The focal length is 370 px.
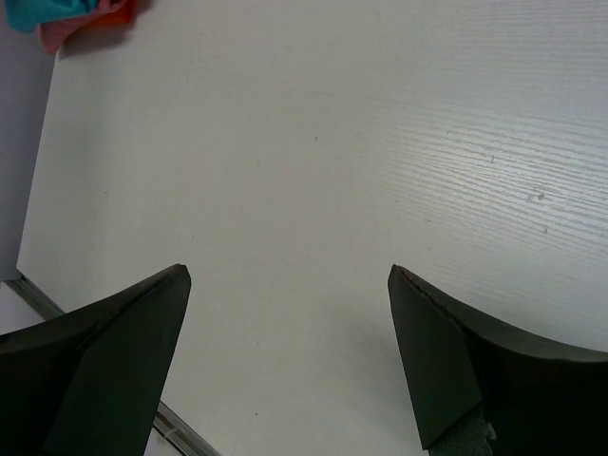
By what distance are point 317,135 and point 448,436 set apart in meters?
0.289

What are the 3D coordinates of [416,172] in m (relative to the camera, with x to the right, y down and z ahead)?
(0.088, -0.048, 0.292)

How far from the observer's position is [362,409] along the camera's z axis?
1.008ft

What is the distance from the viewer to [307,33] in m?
0.355

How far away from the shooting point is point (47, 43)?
60.8 cm

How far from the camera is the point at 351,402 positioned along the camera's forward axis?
31.3 cm

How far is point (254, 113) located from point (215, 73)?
0.083 meters

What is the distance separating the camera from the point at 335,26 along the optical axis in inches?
13.31

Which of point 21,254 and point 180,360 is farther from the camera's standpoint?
point 21,254

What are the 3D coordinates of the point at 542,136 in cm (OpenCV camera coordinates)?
(16.0, -6.5, 24.6)

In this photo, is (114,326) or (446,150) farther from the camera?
(446,150)

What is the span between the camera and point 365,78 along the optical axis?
1.049 ft

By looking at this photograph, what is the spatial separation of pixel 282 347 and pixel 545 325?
0.711ft

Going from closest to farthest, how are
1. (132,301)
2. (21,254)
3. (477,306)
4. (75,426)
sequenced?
(75,426), (132,301), (477,306), (21,254)

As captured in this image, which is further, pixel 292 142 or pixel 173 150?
pixel 173 150

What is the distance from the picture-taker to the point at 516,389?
2.47 inches

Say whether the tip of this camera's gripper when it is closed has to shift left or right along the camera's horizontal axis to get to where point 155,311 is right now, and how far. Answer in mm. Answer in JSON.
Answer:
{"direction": "left", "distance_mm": 40}

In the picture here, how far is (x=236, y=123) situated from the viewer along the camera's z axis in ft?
1.313

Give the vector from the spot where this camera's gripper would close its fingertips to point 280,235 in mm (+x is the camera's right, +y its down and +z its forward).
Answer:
(-17, -15, 212)

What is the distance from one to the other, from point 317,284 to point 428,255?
0.336 feet

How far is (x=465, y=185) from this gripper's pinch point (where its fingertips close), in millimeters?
182

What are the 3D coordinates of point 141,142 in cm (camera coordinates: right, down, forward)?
(-21.8, -12.1, 49.4)

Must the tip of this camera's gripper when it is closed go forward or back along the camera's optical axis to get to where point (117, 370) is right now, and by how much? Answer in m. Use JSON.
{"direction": "back", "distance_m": 0.056}

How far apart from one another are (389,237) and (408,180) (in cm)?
4.8

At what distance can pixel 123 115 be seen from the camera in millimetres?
521

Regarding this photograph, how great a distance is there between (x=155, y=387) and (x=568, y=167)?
265mm

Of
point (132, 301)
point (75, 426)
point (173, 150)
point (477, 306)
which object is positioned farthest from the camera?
point (173, 150)
